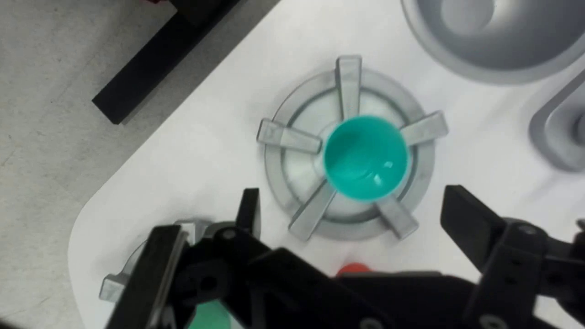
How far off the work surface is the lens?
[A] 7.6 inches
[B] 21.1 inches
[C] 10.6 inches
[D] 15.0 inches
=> C
